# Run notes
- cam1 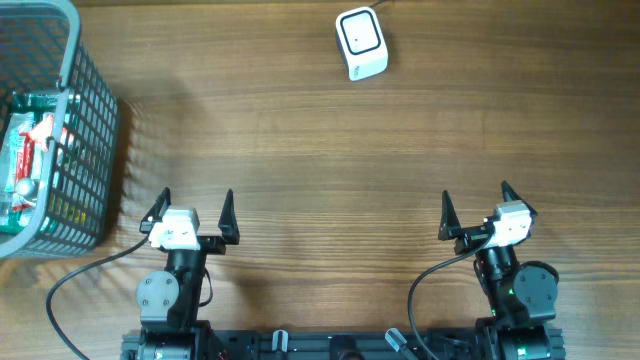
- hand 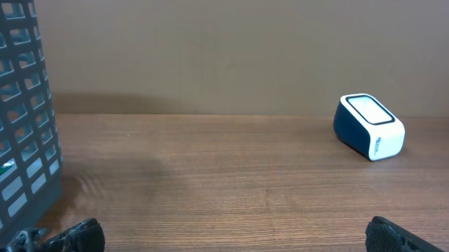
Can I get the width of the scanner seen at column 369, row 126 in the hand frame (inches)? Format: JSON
{"estimate_in": 6}
